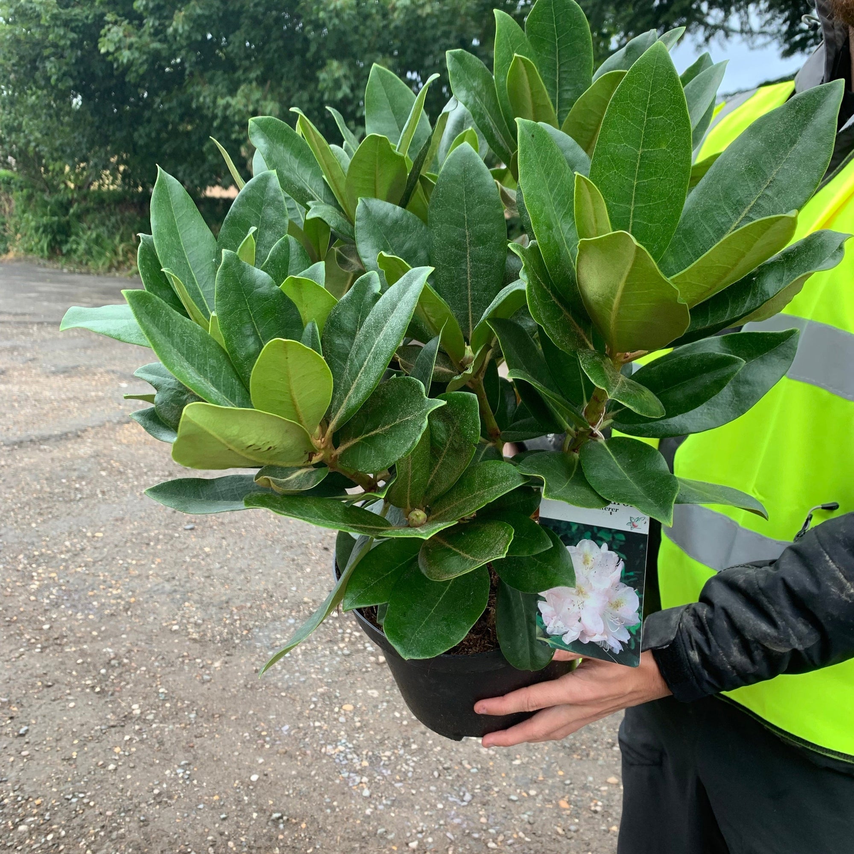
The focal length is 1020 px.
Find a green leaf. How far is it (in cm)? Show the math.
Location: (644, 151)
Opposite edges: (650, 253), (653, 45)
Apparent span = √((653 - 650)² + (253 - 45)²) = 208 px
Real span ≈ 14.1 cm
Distance = focal length × real span / apparent span = 1020 × 14.1 / 208 = 69.1 cm
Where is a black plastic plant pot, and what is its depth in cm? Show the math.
Location: (458, 685)
Opposite edges: (392, 674), (568, 672)
Apparent span = √((568 - 392)² + (674 - 672)²) = 176 px
Real span ≈ 17.5 cm
Distance = focal length × real span / apparent span = 1020 × 17.5 / 176 = 101.4 cm
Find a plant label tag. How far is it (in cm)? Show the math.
Location: (597, 582)
Opposite edges: (595, 657), (600, 509)
Apparent span = √((600 - 595)² + (657 - 509)²) = 148 px
Real span ≈ 12.2 cm
Distance = focal length × real span / apparent span = 1020 × 12.2 / 148 = 84.1 cm
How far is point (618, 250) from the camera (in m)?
0.643
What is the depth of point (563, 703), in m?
1.030
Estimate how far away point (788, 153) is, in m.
0.695
